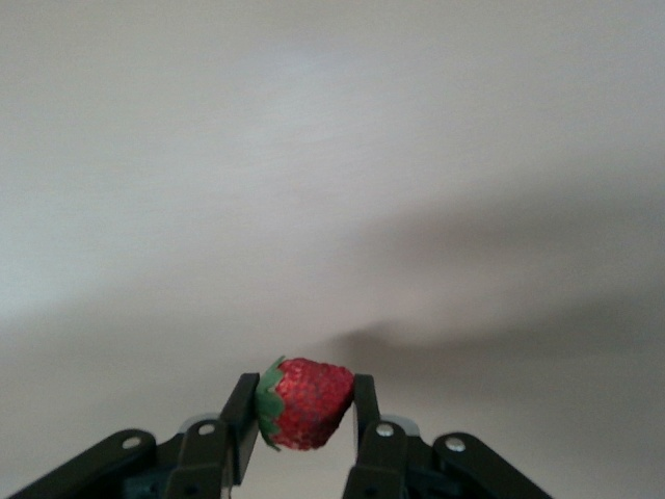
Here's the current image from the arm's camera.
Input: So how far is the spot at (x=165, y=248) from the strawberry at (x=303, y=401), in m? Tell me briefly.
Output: The straight-line distance between the spot at (x=165, y=248) and the strawberry at (x=303, y=401) is 0.135 m.
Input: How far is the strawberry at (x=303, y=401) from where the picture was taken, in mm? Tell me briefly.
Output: The strawberry at (x=303, y=401) is at a depth of 132 mm.
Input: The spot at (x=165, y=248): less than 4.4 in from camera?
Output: Nope
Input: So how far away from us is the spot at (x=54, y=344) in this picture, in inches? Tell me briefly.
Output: From where the picture was taken, the spot at (x=54, y=344) is about 9.9 in away.
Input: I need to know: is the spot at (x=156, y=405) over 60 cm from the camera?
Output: Nope
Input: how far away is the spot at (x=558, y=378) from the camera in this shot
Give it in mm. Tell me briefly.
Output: The distance from the camera to the spot at (x=558, y=378) is 186 mm.
